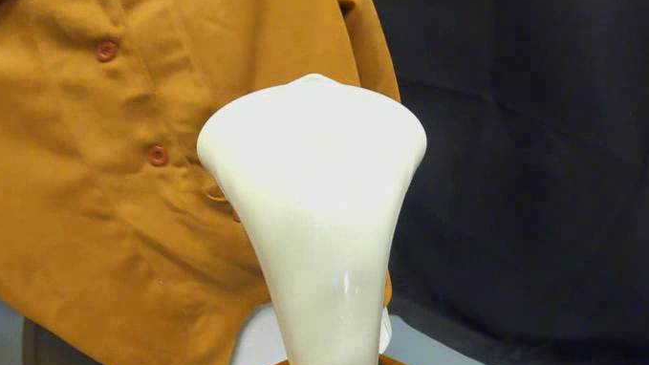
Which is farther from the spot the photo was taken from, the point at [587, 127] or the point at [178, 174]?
The point at [587, 127]
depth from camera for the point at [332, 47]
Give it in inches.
8.9 inches
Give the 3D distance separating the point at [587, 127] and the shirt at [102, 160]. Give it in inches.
23.9 inches
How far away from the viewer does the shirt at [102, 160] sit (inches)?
6.5 inches
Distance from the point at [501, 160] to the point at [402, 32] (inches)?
13.9 inches
